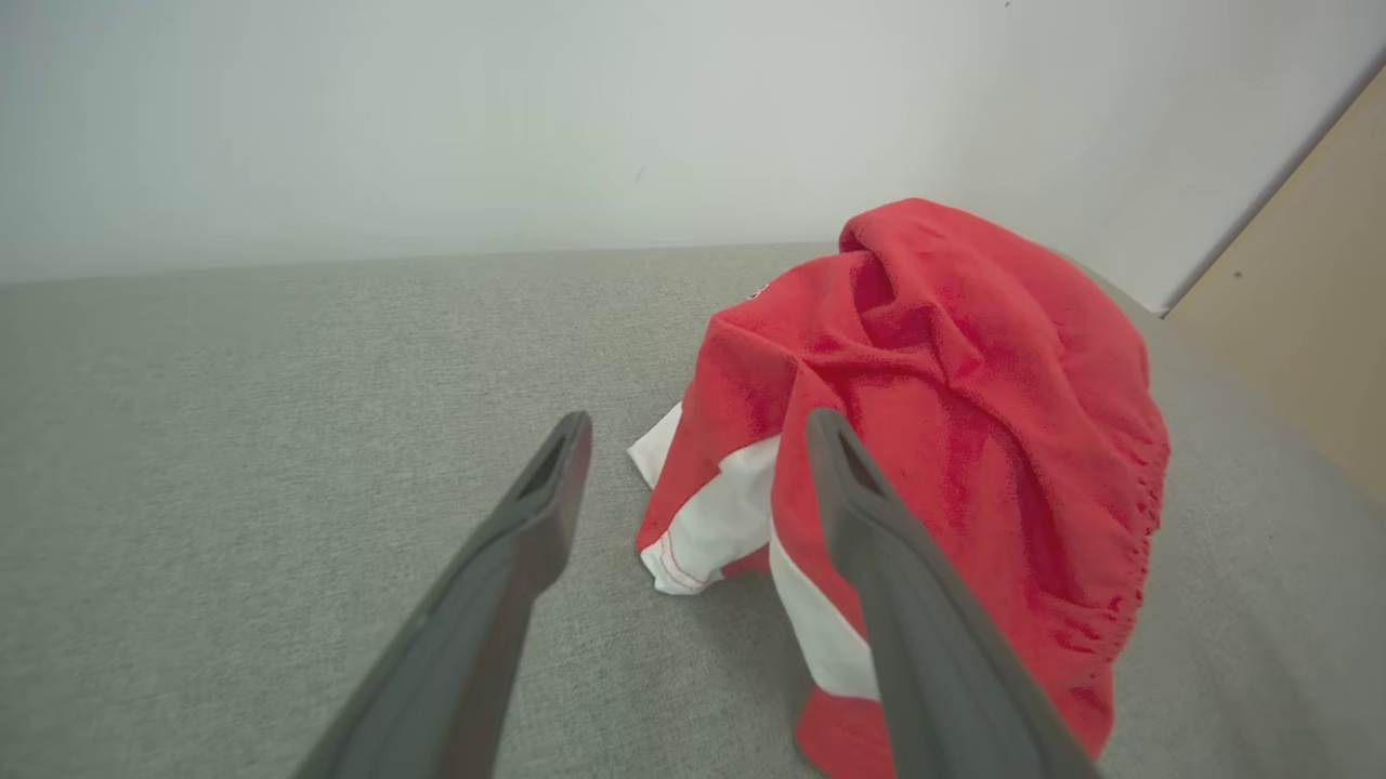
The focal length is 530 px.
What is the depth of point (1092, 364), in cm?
16.8
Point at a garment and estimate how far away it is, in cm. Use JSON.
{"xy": [940, 331], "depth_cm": 17.0}
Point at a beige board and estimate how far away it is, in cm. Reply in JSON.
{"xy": [1282, 309], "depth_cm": 95.2}
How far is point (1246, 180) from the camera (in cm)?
89.1
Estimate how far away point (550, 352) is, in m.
0.305
